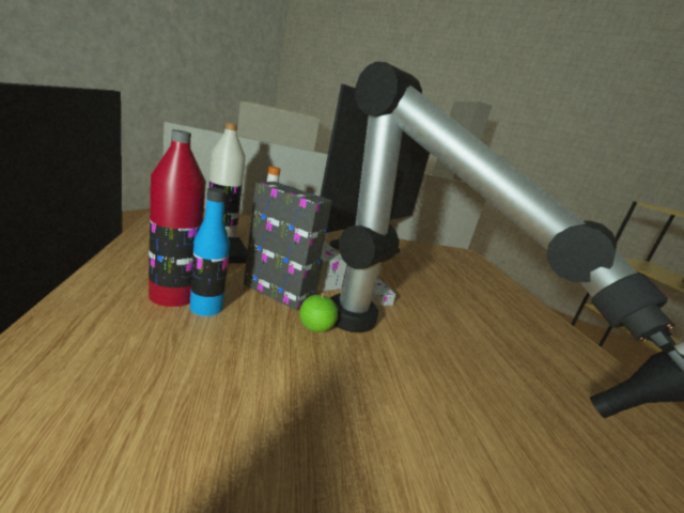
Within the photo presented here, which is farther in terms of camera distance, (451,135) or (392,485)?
(451,135)

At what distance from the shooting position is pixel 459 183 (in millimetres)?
1424

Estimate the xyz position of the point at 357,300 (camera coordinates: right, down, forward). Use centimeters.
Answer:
(3.1, 8.8, 71.7)

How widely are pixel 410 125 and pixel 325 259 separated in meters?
0.359

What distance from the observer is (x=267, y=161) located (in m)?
1.281

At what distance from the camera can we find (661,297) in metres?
0.464

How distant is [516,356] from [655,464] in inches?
10.34

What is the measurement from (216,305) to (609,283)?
62.7cm

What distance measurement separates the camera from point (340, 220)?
3.341 ft

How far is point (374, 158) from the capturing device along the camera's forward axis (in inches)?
24.96

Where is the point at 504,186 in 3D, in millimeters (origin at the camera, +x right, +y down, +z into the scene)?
(249, -107, 554)

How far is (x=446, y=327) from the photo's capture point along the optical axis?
0.822m

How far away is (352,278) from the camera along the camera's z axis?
27.89 inches

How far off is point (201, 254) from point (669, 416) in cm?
91.6

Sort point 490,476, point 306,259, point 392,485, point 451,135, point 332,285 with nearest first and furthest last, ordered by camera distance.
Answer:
point 392,485, point 490,476, point 451,135, point 306,259, point 332,285

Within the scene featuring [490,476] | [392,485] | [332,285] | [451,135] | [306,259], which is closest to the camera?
[392,485]

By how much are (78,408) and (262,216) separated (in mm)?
431

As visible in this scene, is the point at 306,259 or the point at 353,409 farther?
the point at 306,259

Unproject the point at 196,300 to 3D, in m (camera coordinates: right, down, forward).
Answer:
(-0.266, 0.081, 0.659)

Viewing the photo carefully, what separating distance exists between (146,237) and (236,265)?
255 millimetres

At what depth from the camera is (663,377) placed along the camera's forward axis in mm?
440

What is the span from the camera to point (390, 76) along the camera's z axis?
57.6 cm
